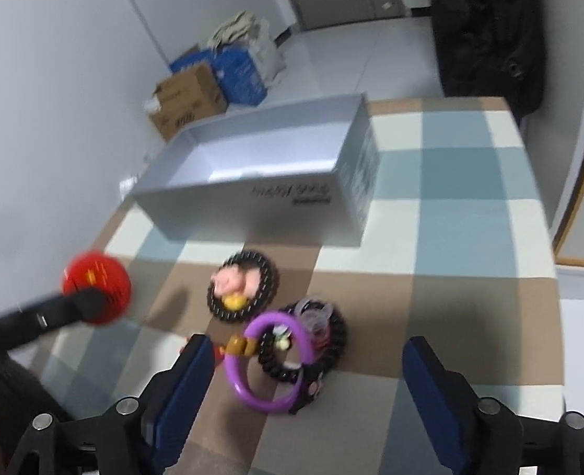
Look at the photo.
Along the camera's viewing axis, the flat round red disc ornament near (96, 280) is 15.2 cm out.
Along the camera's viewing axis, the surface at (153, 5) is 108.4 cm out.
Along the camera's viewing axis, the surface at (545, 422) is 5.5 cm out.
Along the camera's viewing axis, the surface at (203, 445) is 15.0 cm out.
